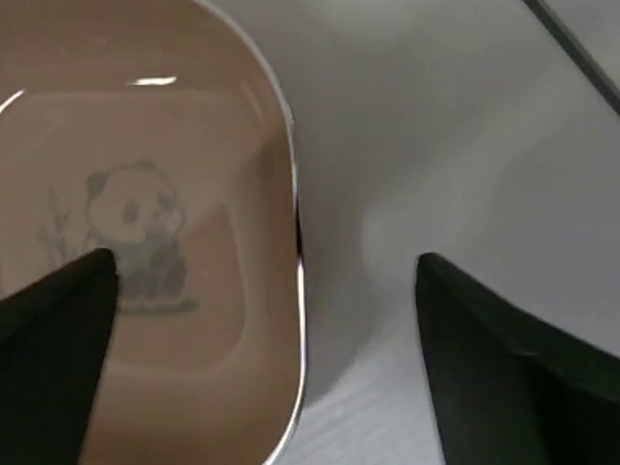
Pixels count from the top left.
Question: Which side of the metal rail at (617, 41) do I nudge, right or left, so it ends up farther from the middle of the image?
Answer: Left

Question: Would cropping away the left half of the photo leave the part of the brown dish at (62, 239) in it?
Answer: No

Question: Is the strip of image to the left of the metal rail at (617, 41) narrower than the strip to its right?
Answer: No

